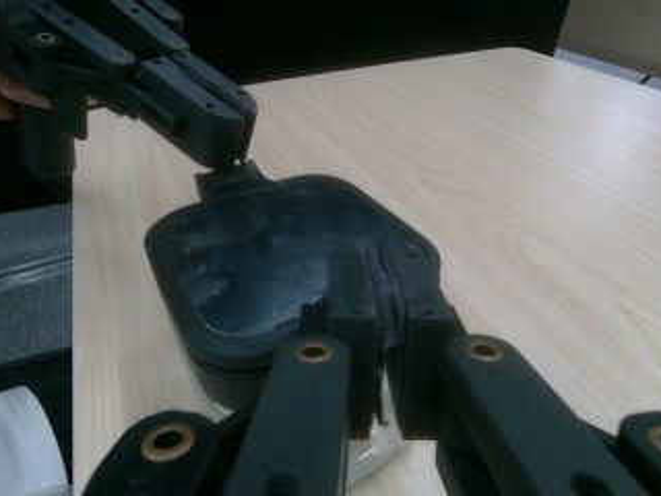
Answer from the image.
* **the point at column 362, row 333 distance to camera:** 3 inches
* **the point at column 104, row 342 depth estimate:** 9 inches
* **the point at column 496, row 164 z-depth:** 14 inches
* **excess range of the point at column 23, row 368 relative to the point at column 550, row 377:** 9 inches
